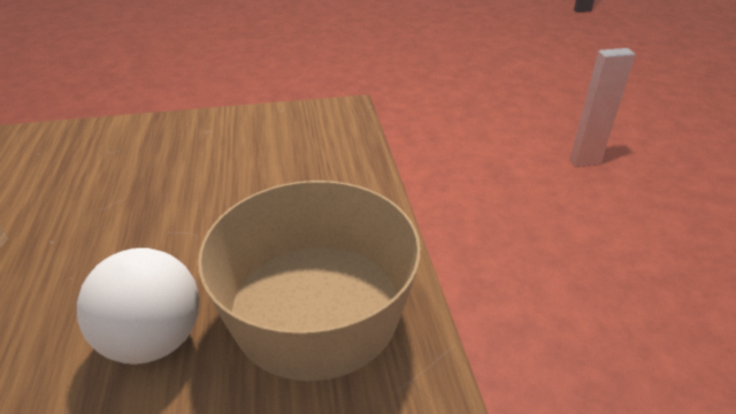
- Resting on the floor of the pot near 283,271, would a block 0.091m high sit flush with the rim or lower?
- nope
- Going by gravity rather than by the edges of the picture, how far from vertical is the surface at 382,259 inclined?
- about 12 deg
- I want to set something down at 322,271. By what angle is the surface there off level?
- about 0 deg
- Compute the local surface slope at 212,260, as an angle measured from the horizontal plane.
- about 80 deg
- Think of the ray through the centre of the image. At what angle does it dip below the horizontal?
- about 39 deg
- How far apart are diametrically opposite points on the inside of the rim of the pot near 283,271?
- about 0.128m
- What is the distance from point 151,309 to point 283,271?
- about 0.106m
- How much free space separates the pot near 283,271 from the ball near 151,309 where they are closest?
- about 0.008m
